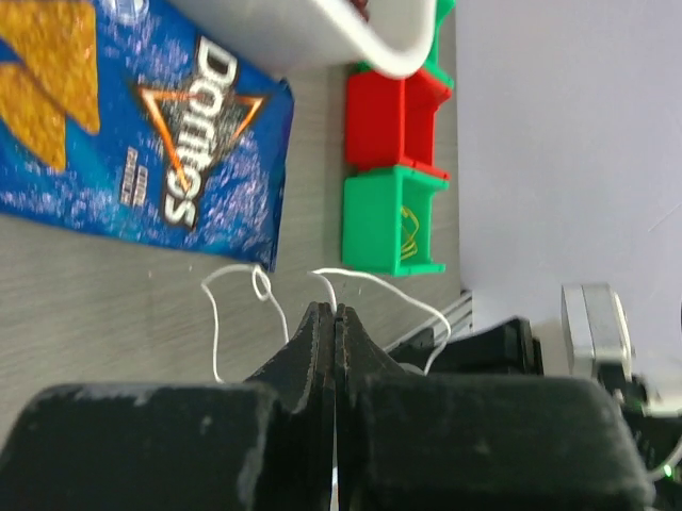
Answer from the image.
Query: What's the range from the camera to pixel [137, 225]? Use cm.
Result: 27.7 cm
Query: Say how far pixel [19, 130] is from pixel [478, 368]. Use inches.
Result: 11.7 in
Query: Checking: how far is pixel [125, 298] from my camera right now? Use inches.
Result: 11.6 in
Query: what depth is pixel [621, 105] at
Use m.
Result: 0.666 m
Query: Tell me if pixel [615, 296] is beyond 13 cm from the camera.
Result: yes
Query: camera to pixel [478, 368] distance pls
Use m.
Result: 0.265 m
